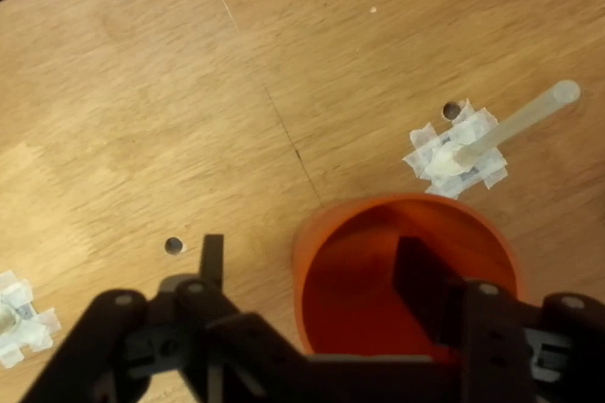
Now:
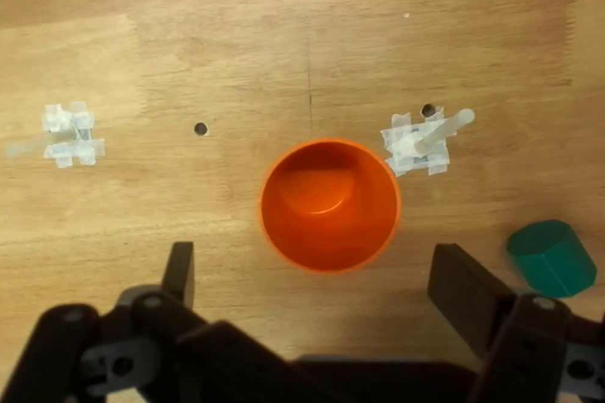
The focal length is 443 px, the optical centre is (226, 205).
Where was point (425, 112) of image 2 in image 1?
[448, 115]
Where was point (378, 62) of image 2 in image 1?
[363, 77]
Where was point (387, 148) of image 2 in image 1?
[420, 176]
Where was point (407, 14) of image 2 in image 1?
[373, 8]
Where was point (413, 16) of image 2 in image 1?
[382, 7]
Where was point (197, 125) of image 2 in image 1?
[168, 243]
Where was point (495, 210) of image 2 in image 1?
[592, 199]
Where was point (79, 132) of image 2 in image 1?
[17, 311]
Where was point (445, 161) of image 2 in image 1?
[501, 163]
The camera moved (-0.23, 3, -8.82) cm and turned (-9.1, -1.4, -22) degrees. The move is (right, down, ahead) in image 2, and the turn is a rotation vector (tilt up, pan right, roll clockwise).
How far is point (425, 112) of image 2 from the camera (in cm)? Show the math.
Match in image 1: (448, 115)
Lens distortion: small
Corrected for the turn = (448, 115) rotated by (9.1, 1.4, 22) degrees = (501, 137)
Shift in x = 501 - 425 = 76 px
Pixels from centre = 501 - 226 = 275 px
Depth = (focal length × move right - pixels from centre × move ahead) / shift = (443 × (-0.23) - 275 × (-8.82)) / 76 = (-101.89 - (-2425.5)) / 76 = 2323.61 / 76 = 30.6 cm
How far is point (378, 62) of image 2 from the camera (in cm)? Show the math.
Match in image 1: (363, 77)
Lens distortion: small
Corrected for the turn = (363, 77) rotated by (9.1, 1.4, 22) degrees = (436, 65)
Shift in x = 436 - 378 = 58 px
Pixels from centre = 436 - 226 = 210 px
Depth = (focal length × move right - pixels from centre × move ahead) / shift = (443 × (-0.23) - 210 × (-8.82)) / 58 = (-101.89 - (-1852.2)) / 58 = 1750.31 / 58 = 30.2 cm
